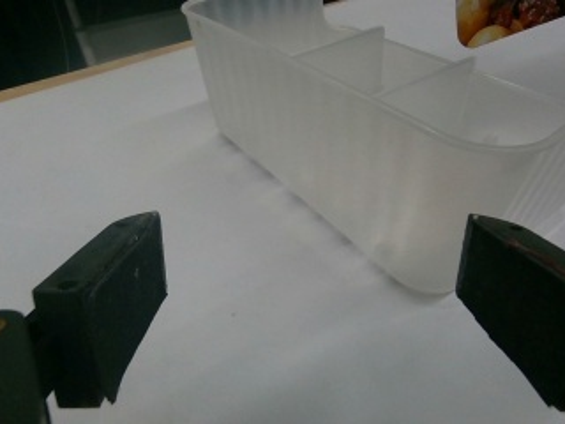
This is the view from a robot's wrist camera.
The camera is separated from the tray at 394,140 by 0.151 metres.
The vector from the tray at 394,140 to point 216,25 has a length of 0.138 metres.
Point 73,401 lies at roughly 0.070 metres from the camera.
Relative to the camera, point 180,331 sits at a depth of 0.186 metres.
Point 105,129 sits 0.326 metres from the camera.
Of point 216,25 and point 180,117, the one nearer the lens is point 216,25.
